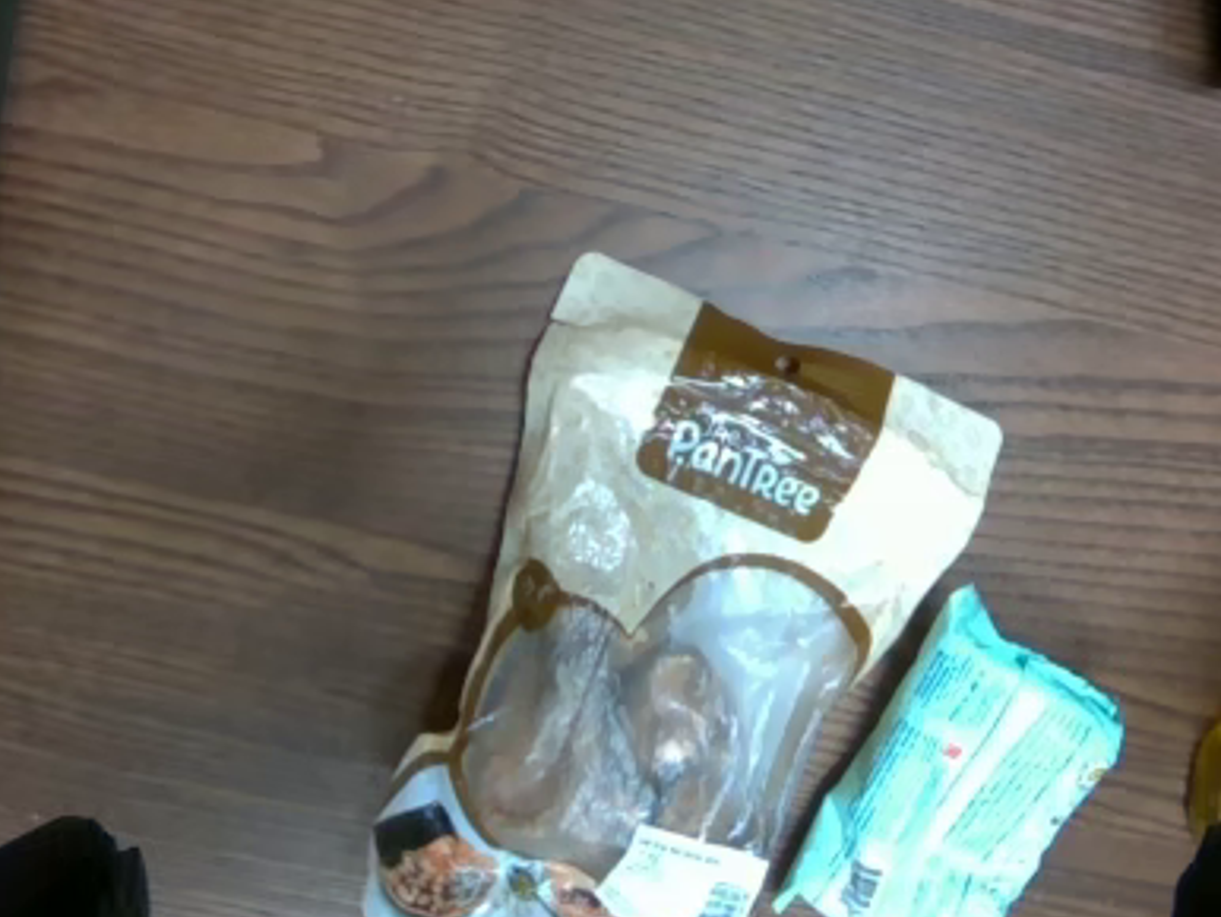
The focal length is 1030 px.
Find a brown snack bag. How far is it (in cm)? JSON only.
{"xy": [751, 479], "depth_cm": 33.7}
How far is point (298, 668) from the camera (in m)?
0.35
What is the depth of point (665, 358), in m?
0.33
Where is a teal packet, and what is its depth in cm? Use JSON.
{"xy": [988, 754], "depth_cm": 33.8}
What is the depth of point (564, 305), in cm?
33.8
